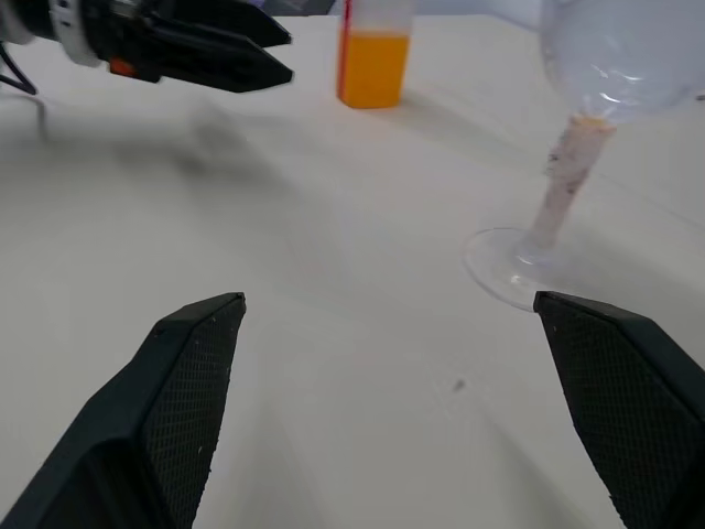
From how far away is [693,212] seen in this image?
287 millimetres

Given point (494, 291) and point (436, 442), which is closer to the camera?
point (436, 442)

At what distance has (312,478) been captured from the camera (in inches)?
5.02

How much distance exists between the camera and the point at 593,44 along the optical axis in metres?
0.147

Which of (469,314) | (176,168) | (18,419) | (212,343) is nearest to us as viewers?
(212,343)

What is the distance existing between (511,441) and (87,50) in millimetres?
276

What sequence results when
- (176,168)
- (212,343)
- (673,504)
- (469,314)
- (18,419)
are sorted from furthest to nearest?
(176,168), (469,314), (18,419), (212,343), (673,504)

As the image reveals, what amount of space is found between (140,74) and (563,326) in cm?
25.4

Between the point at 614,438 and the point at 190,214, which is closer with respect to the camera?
the point at 614,438

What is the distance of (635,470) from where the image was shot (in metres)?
0.068

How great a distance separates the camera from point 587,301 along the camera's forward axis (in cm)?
8.9

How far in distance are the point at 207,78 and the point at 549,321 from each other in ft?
0.745

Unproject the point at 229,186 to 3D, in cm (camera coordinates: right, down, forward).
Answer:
(-6.9, -4.6, 25.3)

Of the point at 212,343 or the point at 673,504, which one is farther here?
the point at 212,343

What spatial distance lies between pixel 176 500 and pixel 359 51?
0.361 m

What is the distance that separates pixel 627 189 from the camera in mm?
303

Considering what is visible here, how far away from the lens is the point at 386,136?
13.22 inches

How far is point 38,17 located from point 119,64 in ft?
0.144

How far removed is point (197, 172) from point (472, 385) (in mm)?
197

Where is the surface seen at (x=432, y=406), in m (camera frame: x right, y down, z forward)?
(0.030, 0.050, 0.153)

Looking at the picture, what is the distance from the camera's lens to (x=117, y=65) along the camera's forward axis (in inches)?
9.40

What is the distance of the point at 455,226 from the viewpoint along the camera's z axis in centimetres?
24.4

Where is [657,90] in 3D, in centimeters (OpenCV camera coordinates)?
(10.8, -6.1, 14.9)
